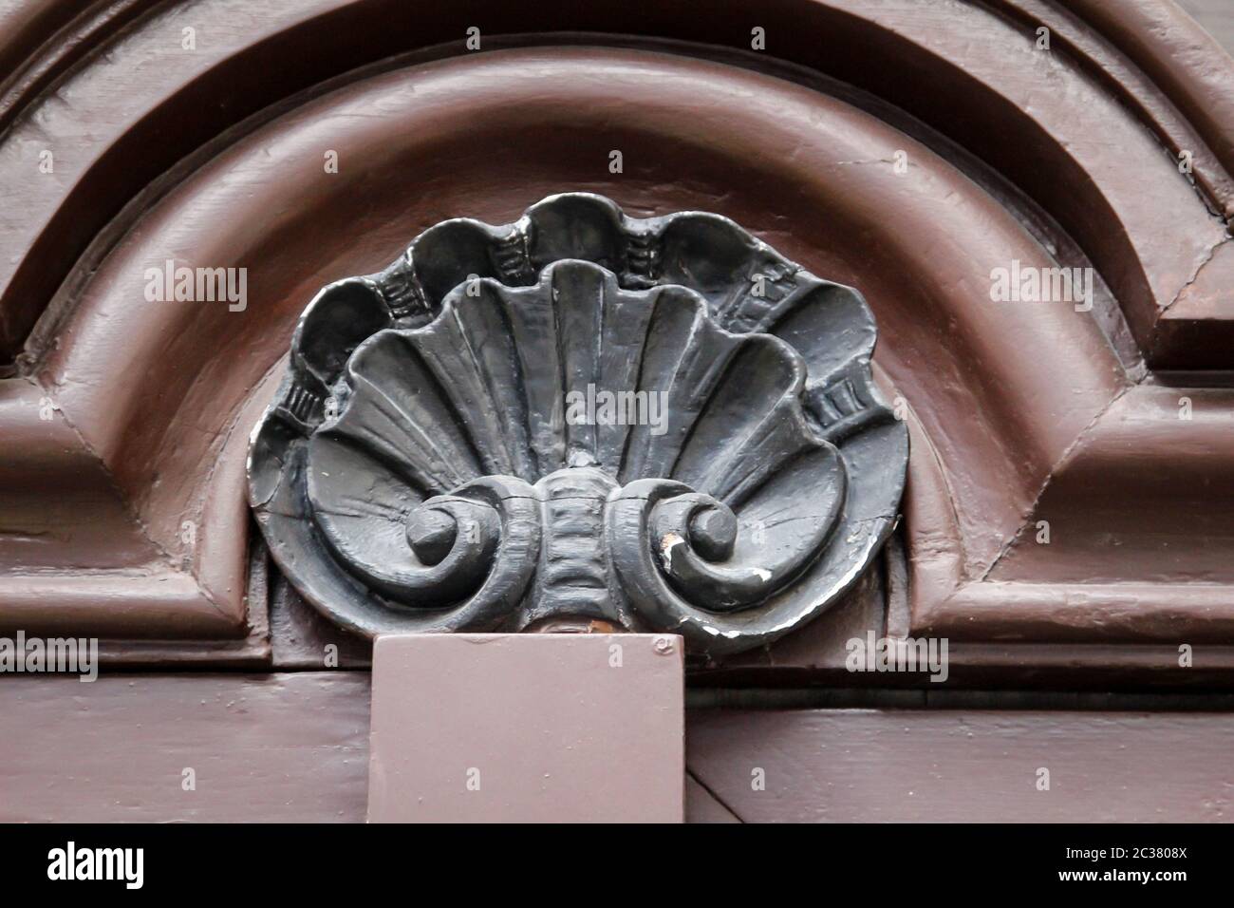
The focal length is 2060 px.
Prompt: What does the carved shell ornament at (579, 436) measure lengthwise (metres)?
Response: Approximately 0.254 m.

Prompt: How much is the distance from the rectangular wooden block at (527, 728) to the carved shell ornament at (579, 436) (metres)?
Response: Approximately 0.130 m.

